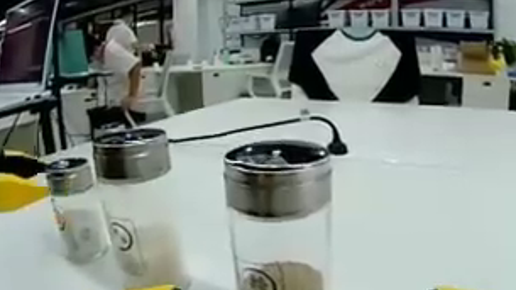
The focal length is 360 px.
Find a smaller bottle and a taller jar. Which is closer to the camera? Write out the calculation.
Smaller bottle: at (132, 161), depth ≈ 20.1 cm
Taller jar: at (276, 178), depth ≈ 15.4 cm
Compare the depths: 15.4 < 20.1
Closer: taller jar
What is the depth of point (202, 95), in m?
3.643
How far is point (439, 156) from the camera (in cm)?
56.5
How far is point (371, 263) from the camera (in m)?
0.280
